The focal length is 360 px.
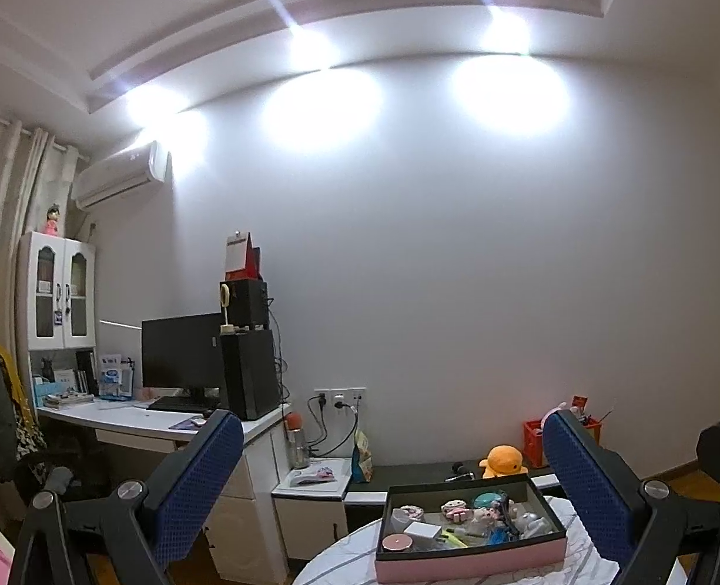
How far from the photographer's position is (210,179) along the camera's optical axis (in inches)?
73.61

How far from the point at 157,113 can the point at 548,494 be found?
3006 millimetres

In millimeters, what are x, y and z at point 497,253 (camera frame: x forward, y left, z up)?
(1584, -632, 184)

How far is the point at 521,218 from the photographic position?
158.0 centimetres

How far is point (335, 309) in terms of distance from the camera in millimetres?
1679

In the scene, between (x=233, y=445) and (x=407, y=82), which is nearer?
(x=233, y=445)

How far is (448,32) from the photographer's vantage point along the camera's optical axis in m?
1.544

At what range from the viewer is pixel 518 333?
153.8 centimetres

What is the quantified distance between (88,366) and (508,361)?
8.273 ft

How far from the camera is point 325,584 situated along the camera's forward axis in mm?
396

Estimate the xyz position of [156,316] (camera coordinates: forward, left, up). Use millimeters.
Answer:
(1853, 1177, -127)

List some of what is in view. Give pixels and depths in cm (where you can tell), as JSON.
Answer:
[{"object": "low dark bench", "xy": [428, 473], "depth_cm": 140.9}, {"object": "pink round lid", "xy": [397, 542], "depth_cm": 43.4}, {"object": "red crate", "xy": [537, 441]}, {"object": "white desk", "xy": [164, 426], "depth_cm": 125.3}, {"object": "orange plush", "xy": [502, 461], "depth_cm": 122.4}]

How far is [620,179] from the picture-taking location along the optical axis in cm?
150.5

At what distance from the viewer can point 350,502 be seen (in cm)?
122.9

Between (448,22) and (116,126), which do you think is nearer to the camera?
(448,22)

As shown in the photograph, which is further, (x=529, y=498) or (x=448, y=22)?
(x=448, y=22)

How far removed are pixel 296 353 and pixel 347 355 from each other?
246mm

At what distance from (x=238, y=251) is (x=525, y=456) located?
1.581 metres
